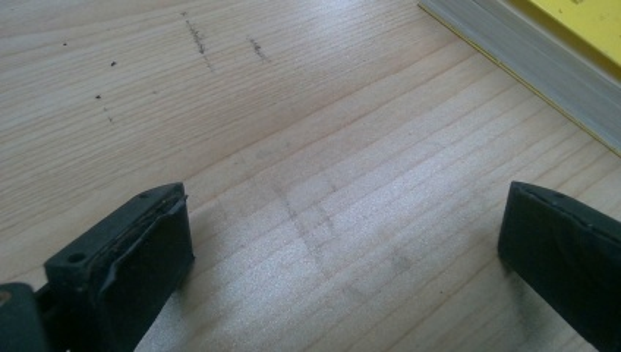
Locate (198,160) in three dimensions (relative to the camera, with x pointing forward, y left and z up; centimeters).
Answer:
(11.2, 4.0, 0.5)

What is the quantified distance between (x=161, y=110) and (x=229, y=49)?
3.9 centimetres

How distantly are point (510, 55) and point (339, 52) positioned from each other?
0.223 feet

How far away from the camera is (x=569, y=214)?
0.220 feet

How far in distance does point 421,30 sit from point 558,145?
72 mm

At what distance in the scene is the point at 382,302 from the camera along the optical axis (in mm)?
91

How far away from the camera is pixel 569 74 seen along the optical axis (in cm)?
11.1

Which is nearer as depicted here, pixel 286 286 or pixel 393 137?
pixel 286 286

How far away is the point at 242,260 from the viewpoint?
0.096m

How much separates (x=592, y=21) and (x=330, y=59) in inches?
3.55

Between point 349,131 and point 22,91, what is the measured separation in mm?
131

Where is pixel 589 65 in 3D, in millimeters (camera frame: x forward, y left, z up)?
(105, -92, 37)

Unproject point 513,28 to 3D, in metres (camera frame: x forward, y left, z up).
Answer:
(0.117, -0.075, 0.055)

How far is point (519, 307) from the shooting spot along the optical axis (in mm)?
90

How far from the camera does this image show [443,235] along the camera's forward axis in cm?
9.9

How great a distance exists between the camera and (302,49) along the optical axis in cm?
13.5

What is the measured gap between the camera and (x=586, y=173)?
109mm

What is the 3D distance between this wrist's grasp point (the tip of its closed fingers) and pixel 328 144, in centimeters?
1.9

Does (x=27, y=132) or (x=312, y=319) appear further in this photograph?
(x=27, y=132)

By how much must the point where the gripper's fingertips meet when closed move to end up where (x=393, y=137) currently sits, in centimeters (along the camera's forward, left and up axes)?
(0.2, -2.0, 2.2)

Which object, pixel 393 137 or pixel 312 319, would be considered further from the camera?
pixel 393 137

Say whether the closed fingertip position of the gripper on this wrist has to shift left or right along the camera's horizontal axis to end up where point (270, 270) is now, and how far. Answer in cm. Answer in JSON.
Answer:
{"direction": "left", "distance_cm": 2.2}

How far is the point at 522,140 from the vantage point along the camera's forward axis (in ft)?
0.376

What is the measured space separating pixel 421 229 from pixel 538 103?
2.87 inches

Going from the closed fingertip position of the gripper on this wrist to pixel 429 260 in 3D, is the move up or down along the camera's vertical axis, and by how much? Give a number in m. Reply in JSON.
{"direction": "down", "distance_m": 0.018}
